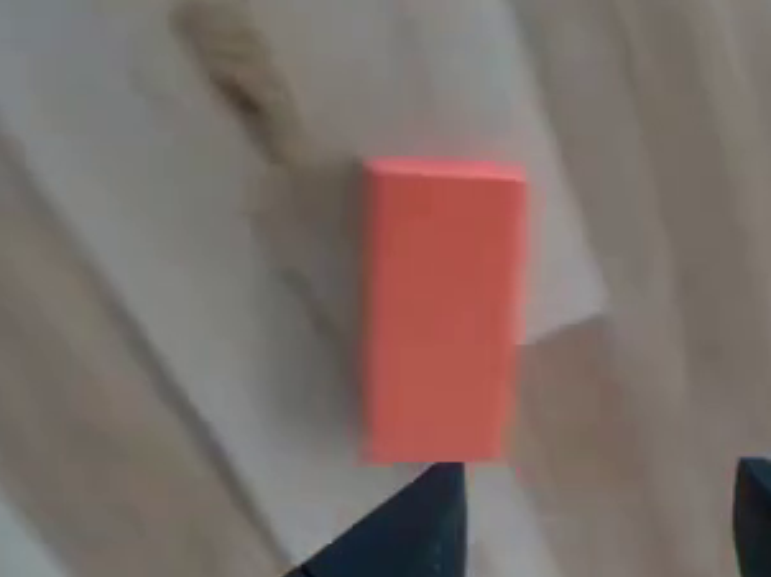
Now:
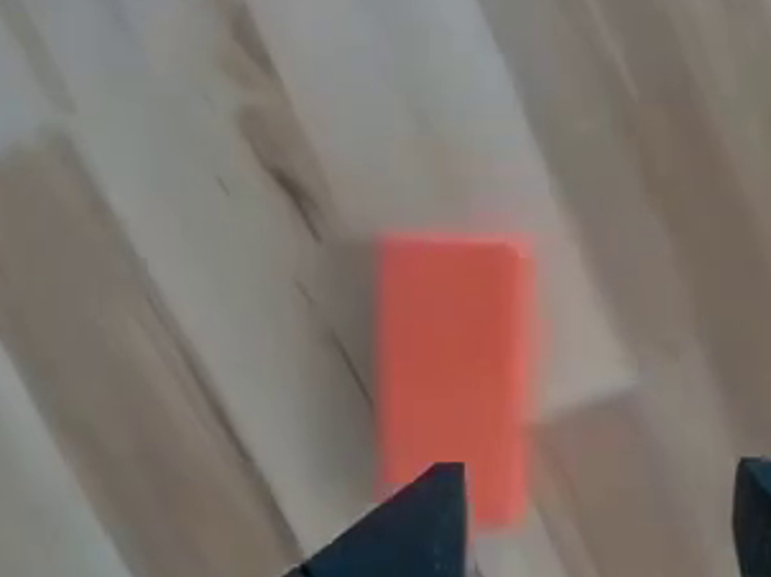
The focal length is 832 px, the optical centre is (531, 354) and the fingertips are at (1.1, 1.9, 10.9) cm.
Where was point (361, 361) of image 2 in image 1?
[332, 301]
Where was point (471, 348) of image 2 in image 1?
[469, 292]
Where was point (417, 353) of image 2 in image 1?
[412, 299]
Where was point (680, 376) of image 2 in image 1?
[646, 307]
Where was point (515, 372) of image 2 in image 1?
[510, 315]
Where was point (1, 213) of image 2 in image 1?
out of view
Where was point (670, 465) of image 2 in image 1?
[631, 395]
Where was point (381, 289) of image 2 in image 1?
[364, 223]
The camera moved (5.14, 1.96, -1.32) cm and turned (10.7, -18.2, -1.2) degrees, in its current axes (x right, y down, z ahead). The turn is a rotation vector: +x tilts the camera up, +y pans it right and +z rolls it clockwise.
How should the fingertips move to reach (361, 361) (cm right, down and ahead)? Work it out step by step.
Match in image 1: (332, 301)
Lens distortion: small
Without the rotation = (332, 301) rotated by (-10.7, 18.2, 1.2) degrees = (600, 456)
Shift in x = 600 - 361 = 239 px
Pixels from centre = 600 - 531 = 69 px
Depth = (focal length · move right - pixels from centre · move ahead) / shift = (832 · 5.14 - 69 · (-1.32)) / 239 = (4276.48 - (-91.08)) / 239 = 4367.56 / 239 = 18.3 cm
Right of the camera = (x - centre x) · depth / focal length = (361 - 531) · 18.3 / 832 = -3.7 cm
Down from the camera = (y - centre y) · depth / focal length = (361 - 354) · 18.3 / 832 = 0.2 cm
Offset = (right, down, depth) - fingertips = (-3.7, 0.2, 18.3) - (1.1, 1.9, 10.9) = (-4.8, -1.7, 7.4) cm
Is that point where the fingertips would close? no
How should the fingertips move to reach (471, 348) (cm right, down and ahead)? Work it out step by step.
Match in image 1: (469, 292)
Lens distortion: small
Without the rotation = (469, 292) rotated by (-10.7, 18.2, 1.2) degrees = (738, 451)
Shift in x = 738 - 471 = 267 px
Pixels from centre = 738 - 531 = 207 px
Depth = (focal length · move right - pixels from centre · move ahead) / shift = (832 · 5.14 - 207 · (-1.32)) / 267 = (4276.48 - (-273.24)) / 267 = 4549.72 / 267 = 17.0 cm
Right of the camera = (x - centre x) · depth / focal length = (471 - 531) · 17.0 / 832 = -1.2 cm
Down from the camera = (y - centre y) · depth / focal length = (348 - 354) · 17.0 / 832 = -0.1 cm
Offset = (right, down, depth) - fingertips = (-1.2, -0.1, 17.0) - (1.1, 1.9, 10.9) = (-2.3, -2.0, 6.1) cm
Is that point where the fingertips would close? no
